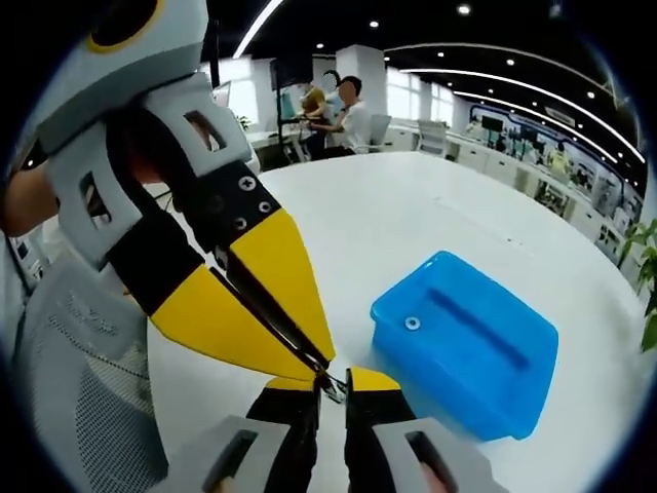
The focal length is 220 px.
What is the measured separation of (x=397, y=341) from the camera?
155 mm

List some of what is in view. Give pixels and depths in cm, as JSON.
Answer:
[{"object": "blue rectangular plastic container", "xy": [484, 359], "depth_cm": 16.1}, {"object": "white desk", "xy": [412, 216], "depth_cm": 38.8}]

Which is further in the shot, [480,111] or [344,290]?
[480,111]

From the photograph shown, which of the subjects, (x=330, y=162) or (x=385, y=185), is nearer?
(x=385, y=185)

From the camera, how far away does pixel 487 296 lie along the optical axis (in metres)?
0.181

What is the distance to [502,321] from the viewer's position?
16.9 cm

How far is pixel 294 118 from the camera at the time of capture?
1.531 meters

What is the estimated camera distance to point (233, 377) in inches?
6.43

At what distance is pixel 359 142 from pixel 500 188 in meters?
1.420

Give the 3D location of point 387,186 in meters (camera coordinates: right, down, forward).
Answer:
(0.142, -0.189, 0.516)

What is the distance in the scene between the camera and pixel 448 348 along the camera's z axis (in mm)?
178

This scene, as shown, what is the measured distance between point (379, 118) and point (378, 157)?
4.463ft

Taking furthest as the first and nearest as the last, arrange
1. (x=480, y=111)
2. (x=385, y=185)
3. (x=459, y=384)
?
(x=480, y=111) → (x=385, y=185) → (x=459, y=384)

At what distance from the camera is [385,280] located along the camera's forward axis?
0.258 metres

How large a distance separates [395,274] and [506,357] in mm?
173

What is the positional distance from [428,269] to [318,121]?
2.278 metres

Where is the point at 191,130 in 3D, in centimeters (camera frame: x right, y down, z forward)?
(-4.8, -4.5, 5.3)

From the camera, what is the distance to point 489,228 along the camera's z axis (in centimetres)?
35.9
